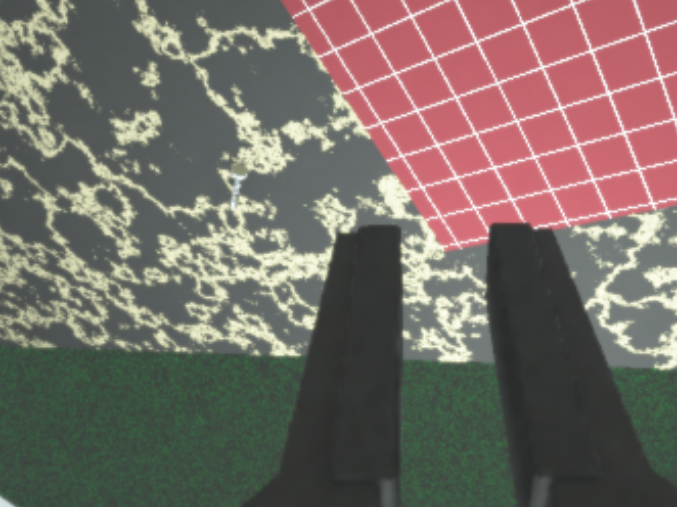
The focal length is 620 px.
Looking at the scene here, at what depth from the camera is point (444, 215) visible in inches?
12.94

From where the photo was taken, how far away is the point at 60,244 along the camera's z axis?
49.4 cm

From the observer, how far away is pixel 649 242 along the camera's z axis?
0.291 m

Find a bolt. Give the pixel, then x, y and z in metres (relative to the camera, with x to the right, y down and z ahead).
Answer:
(240, 176), at (-0.053, -0.044, 0.353)

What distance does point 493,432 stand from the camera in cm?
188.9

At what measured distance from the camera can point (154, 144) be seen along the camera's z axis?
0.373 metres
